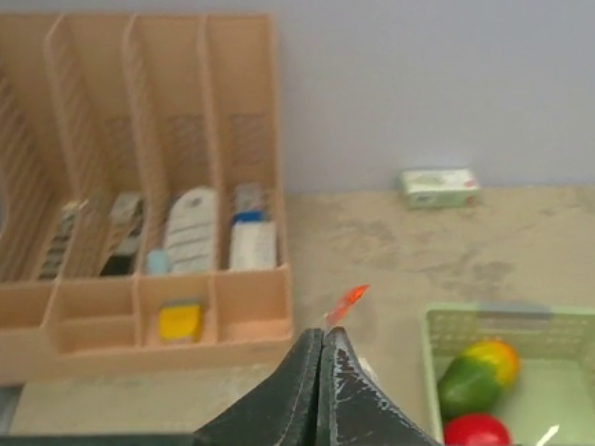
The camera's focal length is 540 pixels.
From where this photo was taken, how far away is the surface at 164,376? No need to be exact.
60 cm.
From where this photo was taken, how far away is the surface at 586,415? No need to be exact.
54 cm.
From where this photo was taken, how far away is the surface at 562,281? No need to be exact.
70 cm.
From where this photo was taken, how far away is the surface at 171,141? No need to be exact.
78 cm.
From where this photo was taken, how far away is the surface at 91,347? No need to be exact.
59 cm.
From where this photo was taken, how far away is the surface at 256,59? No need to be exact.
70 cm.
